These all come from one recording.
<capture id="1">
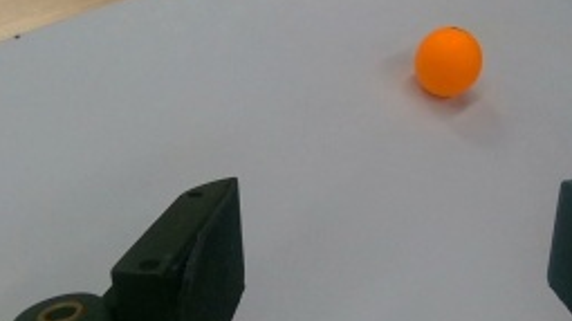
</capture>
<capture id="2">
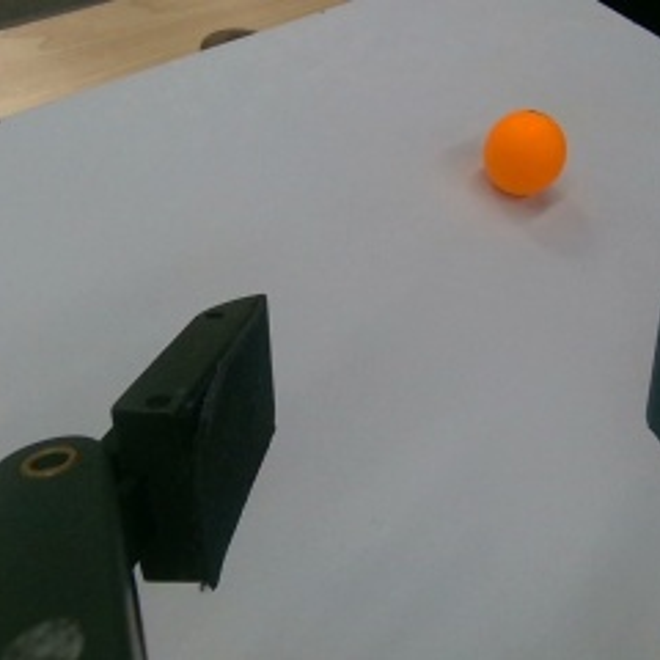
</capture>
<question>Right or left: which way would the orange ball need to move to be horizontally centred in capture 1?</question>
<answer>left</answer>
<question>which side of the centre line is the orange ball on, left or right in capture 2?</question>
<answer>right</answer>
